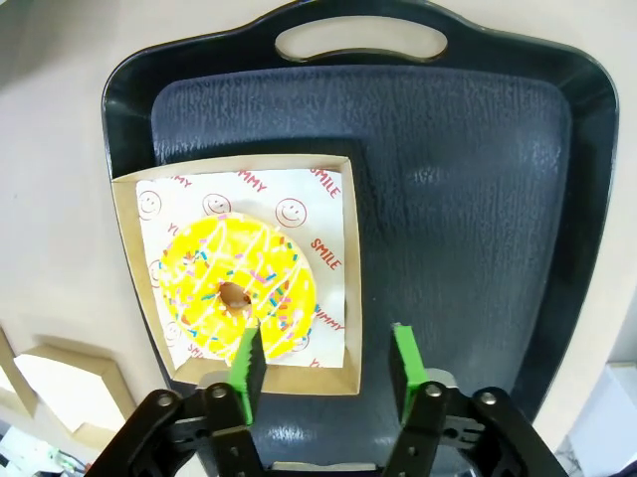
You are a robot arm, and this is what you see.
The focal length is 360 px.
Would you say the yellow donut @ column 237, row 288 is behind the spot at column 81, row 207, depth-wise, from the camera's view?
no
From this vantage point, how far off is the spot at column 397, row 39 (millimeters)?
Depth: 161 mm.
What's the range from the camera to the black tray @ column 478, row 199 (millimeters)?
Somewhere near 191 mm.
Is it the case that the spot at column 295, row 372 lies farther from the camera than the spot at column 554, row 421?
no
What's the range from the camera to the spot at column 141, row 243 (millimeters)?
It's about 192 mm away.
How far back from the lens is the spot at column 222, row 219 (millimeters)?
Close to 178 mm.
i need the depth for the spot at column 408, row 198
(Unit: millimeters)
Depth: 196 mm.
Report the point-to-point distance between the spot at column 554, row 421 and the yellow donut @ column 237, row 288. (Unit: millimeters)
316 mm
